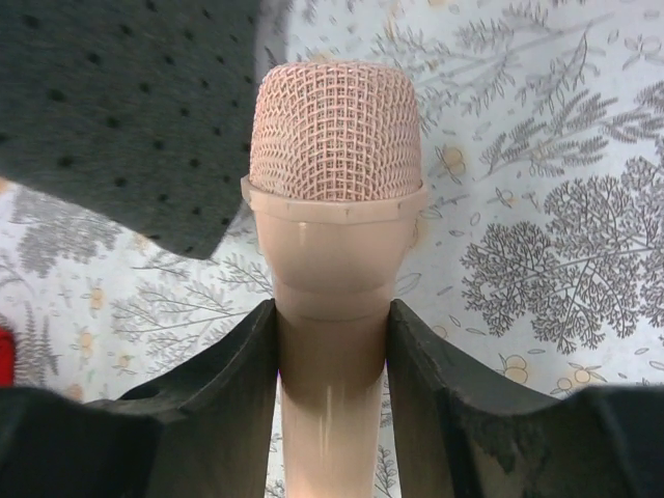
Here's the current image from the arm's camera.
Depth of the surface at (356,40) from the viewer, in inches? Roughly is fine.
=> 11 in
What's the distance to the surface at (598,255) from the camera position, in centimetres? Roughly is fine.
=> 22 cm
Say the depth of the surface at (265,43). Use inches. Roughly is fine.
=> 12 in
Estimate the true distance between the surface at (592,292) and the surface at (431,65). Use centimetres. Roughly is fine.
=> 15 cm
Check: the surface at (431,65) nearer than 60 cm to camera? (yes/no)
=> yes
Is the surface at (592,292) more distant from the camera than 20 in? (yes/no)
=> no
